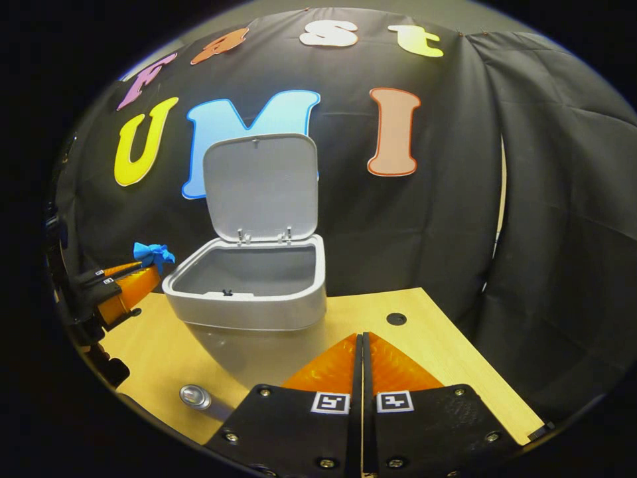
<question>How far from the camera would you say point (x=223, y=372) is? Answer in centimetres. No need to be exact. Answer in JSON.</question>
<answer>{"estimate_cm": 35}</answer>
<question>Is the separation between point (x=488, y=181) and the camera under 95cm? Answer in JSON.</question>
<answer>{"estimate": true}</answer>
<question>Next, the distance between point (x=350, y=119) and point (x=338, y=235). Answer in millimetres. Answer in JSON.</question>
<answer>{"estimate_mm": 355}</answer>
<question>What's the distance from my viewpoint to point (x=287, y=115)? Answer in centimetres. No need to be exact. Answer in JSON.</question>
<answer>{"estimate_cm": 44}</answer>
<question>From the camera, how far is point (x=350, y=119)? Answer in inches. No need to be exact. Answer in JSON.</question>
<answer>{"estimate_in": 18}</answer>
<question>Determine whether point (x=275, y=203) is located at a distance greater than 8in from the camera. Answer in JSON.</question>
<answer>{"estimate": true}</answer>
